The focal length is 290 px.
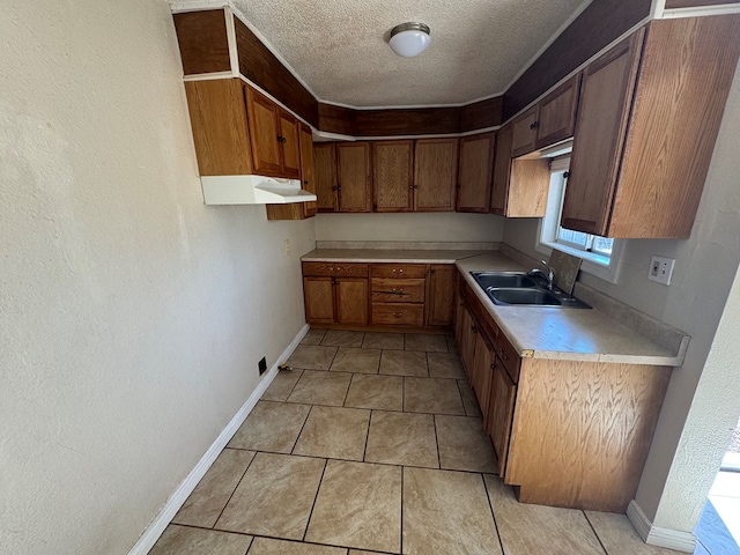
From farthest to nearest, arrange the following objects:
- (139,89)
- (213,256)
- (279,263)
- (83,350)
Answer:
(279,263) > (213,256) > (139,89) > (83,350)

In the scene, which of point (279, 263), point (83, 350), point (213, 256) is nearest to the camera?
point (83, 350)

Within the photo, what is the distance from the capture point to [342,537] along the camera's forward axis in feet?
4.44

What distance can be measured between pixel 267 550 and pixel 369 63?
286 centimetres

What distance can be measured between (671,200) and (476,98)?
2.07 m

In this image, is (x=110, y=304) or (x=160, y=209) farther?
(x=160, y=209)

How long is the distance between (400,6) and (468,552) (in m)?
2.58

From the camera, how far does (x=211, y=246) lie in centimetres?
173

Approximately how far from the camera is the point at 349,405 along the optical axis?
2.21 m

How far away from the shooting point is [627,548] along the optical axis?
4.25 ft

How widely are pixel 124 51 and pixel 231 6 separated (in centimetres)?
57

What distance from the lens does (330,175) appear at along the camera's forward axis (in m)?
3.26

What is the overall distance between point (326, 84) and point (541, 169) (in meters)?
1.89

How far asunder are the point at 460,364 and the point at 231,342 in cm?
199

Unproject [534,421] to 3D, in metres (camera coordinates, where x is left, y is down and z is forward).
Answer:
(-0.79, 0.69, 1.39)

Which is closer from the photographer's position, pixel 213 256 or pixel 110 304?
pixel 110 304

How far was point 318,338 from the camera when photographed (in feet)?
10.7

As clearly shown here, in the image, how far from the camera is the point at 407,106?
2.95 meters

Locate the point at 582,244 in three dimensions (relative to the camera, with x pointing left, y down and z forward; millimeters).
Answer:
(-1509, -234, 2076)

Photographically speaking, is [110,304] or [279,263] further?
[279,263]

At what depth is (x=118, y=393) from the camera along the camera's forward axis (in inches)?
46.2

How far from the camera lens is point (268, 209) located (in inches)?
95.2

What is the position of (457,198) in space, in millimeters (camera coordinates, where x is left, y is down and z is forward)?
(-944, -857, 3158)
